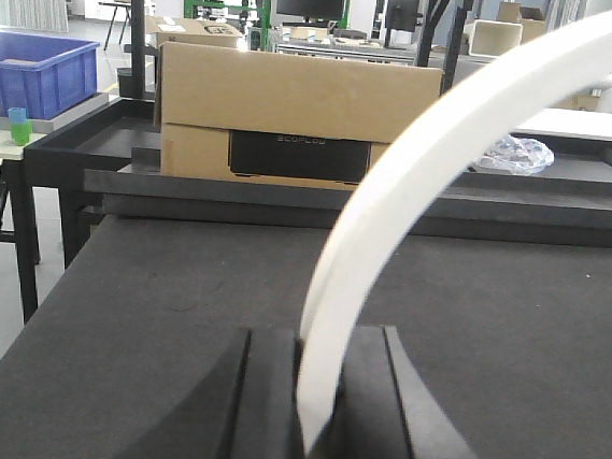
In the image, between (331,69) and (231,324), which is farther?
(331,69)

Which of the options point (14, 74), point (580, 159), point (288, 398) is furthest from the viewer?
point (580, 159)

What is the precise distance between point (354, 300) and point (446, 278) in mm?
769

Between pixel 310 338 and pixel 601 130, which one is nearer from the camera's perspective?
pixel 310 338

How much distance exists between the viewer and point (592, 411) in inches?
23.13

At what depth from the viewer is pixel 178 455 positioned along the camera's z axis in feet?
0.230

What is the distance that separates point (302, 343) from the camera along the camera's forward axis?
9.4 centimetres

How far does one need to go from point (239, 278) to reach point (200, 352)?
170 mm

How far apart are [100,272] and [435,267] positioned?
1.656ft

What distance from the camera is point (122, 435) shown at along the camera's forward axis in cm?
49.3

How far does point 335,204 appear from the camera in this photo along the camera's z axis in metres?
0.913

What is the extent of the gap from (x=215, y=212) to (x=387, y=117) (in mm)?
334

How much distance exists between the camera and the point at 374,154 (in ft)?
3.000

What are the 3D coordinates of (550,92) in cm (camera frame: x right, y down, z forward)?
(3.7, -2.1, 8.1)

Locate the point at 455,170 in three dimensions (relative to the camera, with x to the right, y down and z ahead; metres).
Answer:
(0.024, -0.009, 0.084)

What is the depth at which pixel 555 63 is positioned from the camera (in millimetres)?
79

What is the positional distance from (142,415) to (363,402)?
1.598 feet

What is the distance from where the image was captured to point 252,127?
87.6cm

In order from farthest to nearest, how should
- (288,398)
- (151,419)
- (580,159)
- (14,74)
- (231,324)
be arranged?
(580,159) > (14,74) > (231,324) > (151,419) > (288,398)

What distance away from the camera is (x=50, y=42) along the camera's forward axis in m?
1.591

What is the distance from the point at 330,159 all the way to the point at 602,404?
526 millimetres

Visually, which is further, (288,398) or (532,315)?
(532,315)

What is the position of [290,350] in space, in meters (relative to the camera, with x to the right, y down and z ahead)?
(-0.003, 0.022, 0.096)
